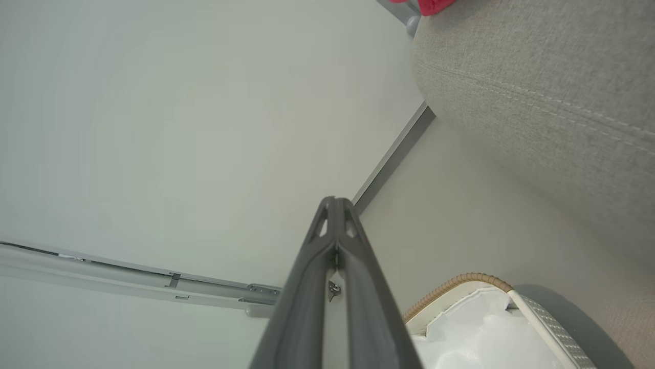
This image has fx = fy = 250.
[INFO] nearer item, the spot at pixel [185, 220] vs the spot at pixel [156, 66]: the spot at pixel [156, 66]
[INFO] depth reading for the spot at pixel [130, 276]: 699 millimetres
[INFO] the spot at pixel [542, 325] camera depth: 254 millimetres
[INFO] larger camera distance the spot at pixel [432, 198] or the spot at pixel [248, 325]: the spot at pixel [248, 325]
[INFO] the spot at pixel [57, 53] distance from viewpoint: 429 millimetres
